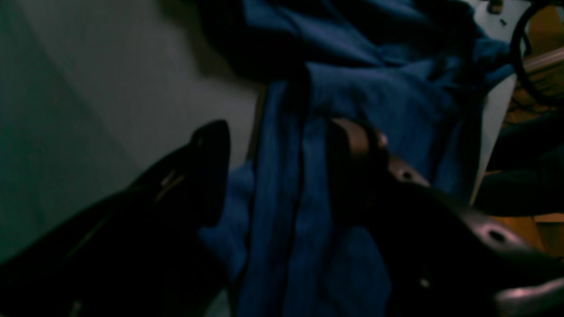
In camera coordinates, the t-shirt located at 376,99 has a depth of 20 cm.
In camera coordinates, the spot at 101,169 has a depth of 12 cm.
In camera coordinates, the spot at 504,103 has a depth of 41 cm.
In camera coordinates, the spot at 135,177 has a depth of 13 cm.
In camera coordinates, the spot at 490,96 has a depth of 38 cm.
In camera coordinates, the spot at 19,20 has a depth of 12 cm.
